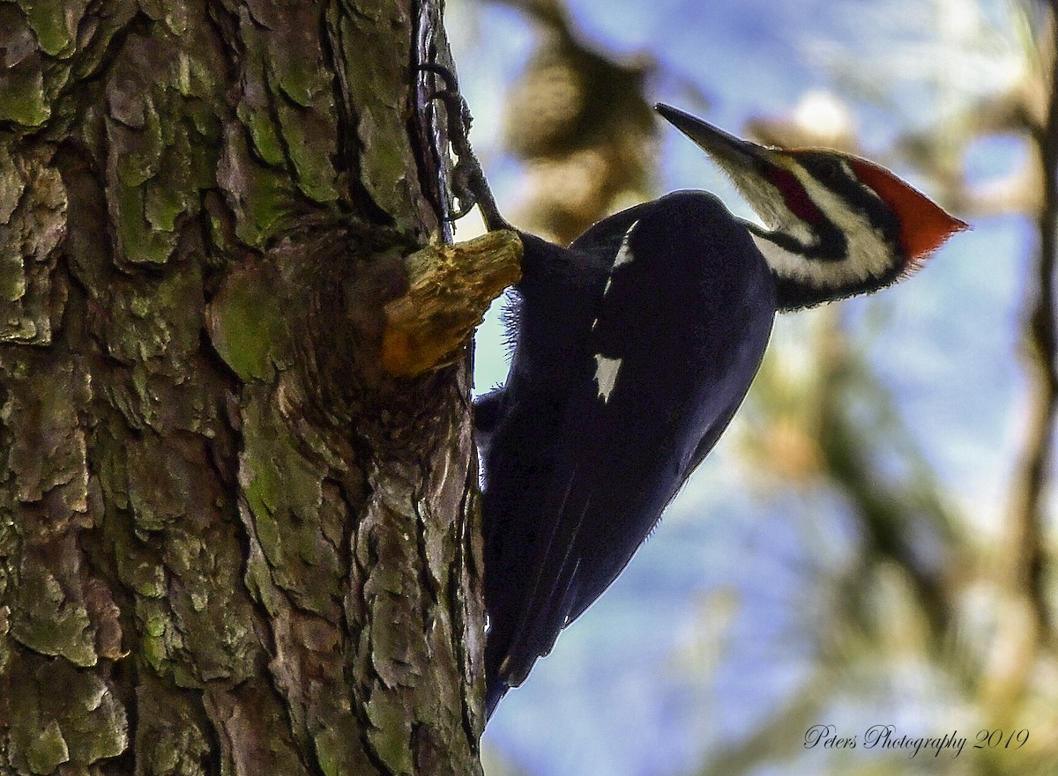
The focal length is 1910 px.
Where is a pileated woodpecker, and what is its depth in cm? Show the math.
Pixel: (656, 363)
Endpoints: (487, 709), (830, 151)
Size in pixels = sqrt((830 - 487)^2 + (709 - 151)^2) = 655 px
Actual size: about 29.0 cm
Depth = focal length * actual size / size in pixels = 1910 * 29.0 / 655 = 84.6 cm
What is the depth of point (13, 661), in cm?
59.0
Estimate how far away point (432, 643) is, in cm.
66.5
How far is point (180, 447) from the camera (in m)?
0.626
